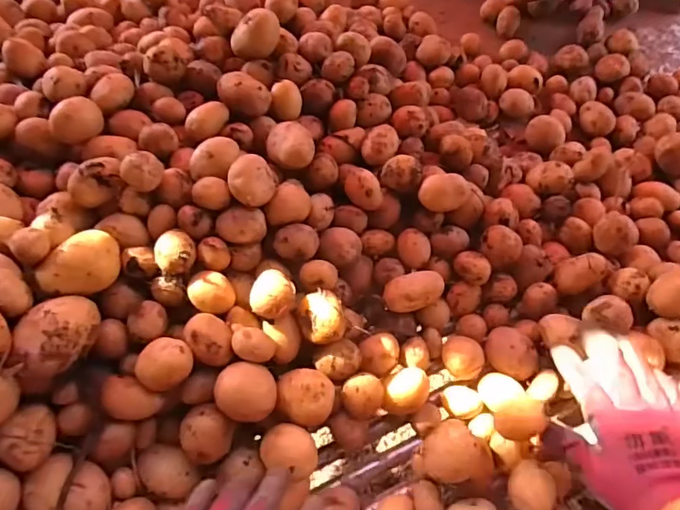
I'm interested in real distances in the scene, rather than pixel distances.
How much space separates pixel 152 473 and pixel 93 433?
0.061 m

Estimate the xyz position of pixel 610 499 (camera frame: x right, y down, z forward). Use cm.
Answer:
(21.3, 19.1, 38.1)

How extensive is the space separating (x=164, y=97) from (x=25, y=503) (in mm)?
387

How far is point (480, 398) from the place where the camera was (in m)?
0.481

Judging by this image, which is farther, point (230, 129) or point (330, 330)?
point (230, 129)

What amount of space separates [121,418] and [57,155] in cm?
26.6

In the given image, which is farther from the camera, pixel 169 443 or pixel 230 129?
pixel 230 129

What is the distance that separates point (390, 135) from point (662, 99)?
1.409 feet

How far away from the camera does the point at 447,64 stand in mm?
679

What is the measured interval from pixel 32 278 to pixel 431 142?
1.405ft

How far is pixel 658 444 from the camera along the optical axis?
1.256 ft

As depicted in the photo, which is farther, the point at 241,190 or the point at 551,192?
the point at 551,192

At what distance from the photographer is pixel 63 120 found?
0.475 m

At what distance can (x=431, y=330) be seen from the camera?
0.508m

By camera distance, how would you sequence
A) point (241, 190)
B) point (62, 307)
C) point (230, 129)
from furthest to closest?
point (230, 129) > point (241, 190) > point (62, 307)

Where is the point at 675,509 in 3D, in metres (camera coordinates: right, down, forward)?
(0.244, 0.184, 0.351)

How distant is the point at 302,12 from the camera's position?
65.9cm

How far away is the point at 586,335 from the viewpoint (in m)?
0.442

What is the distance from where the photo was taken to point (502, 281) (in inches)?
20.65

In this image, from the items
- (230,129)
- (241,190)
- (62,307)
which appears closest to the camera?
(62,307)

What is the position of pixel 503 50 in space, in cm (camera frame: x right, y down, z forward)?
(24.6, -30.7, 70.5)

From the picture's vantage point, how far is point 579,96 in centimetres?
65.5

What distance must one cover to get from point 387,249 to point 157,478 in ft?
0.977
